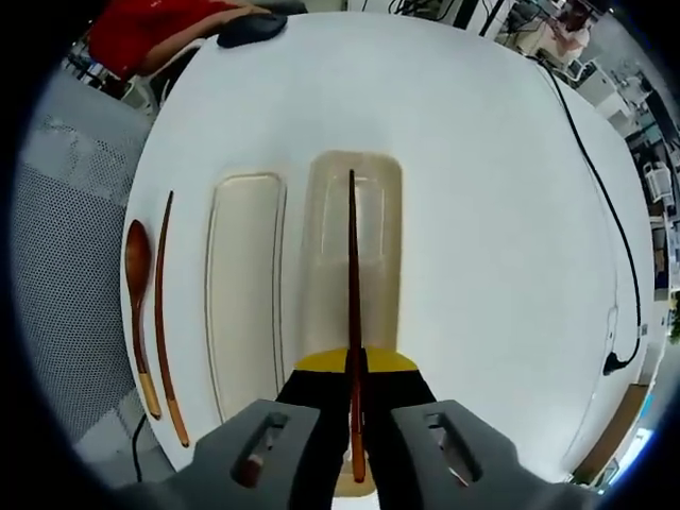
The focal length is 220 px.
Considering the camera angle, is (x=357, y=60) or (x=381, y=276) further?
(x=357, y=60)

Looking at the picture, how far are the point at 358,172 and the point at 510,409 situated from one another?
23.4cm

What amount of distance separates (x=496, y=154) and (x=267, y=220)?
191 mm

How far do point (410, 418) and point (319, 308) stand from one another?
8.6 centimetres

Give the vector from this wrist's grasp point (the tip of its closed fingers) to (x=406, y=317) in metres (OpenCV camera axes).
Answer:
(0.022, -0.013, 0.004)

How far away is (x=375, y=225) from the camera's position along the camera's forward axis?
0.427 feet

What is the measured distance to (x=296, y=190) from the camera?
0.142 m

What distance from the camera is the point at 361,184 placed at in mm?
134

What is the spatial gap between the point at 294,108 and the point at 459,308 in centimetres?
19.3

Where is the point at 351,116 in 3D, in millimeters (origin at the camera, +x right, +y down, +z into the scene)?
(0, -102, 153)

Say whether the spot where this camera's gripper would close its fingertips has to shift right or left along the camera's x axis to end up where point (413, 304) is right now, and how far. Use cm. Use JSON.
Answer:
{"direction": "right", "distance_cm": 2.7}

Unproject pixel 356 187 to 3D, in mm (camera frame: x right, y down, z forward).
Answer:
(3, -39, 140)

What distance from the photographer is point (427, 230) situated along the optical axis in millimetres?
140

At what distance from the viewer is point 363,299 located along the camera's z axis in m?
0.129

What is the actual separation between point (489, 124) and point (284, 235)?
20.3 centimetres

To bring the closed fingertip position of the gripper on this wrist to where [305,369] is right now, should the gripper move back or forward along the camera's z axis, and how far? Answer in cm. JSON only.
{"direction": "back", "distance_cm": 4.2}

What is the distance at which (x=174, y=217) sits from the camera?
0.137 meters

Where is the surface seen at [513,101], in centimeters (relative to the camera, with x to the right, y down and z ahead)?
(19.0, -17.3, 16.9)

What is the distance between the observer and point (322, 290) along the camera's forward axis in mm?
132

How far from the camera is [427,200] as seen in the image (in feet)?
0.471

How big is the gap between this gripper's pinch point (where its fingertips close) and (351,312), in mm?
23

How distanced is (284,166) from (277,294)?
0.087 metres

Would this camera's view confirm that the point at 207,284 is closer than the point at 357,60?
Yes

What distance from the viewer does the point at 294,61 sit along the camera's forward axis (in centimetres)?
16.4

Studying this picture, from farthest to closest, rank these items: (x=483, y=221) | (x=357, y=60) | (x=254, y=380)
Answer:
(x=357, y=60)
(x=483, y=221)
(x=254, y=380)

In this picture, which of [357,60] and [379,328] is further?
[357,60]

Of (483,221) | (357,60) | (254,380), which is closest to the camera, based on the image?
(254,380)
